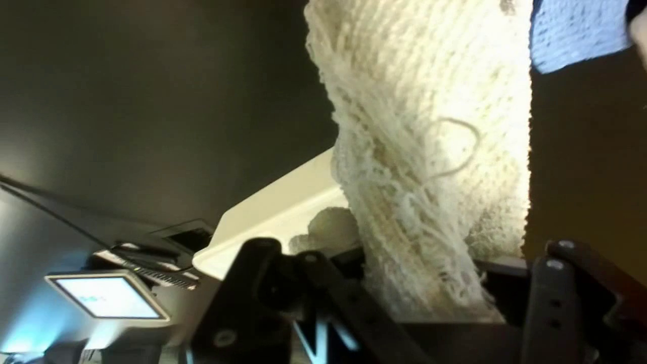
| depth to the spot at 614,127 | 14.7 inches |
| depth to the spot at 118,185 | 22.4 inches |
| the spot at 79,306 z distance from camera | 37.4 inches |
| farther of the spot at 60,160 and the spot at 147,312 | The spot at 147,312 |
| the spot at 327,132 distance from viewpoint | 16.5 inches |
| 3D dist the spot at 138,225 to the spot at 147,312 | 12.8 inches |
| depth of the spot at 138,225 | 26.5 inches |
